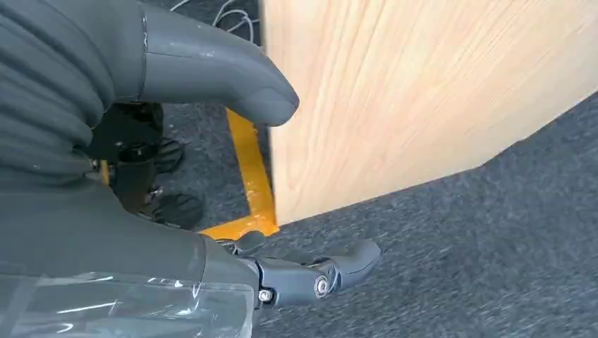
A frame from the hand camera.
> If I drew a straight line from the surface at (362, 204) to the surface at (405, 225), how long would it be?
0.131 meters
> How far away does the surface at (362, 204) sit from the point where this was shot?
0.825 meters
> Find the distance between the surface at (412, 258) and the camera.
0.789 meters
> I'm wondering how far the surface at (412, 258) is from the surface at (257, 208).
0.420 meters
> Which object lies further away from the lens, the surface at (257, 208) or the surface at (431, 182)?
the surface at (431, 182)
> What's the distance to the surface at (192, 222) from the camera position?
0.721 meters
